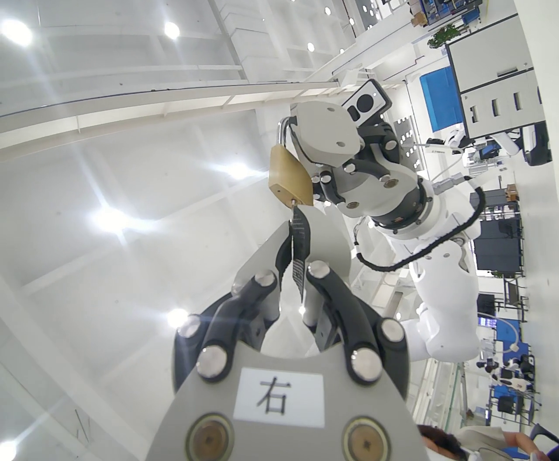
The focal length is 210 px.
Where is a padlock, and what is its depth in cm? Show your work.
Position in the image: (290, 183)
Opposite edges: (268, 176), (309, 175)
Size in the image = √((309 - 268)² + (176 - 175)²) = 41 px
Physical size ≈ 3.0 cm
Distance from the camera = focal length × physical size / size in the image = 210 × 3.0 / 41 = 15.4 cm
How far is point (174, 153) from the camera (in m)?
2.569
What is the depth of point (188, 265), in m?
2.564
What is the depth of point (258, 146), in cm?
340.5
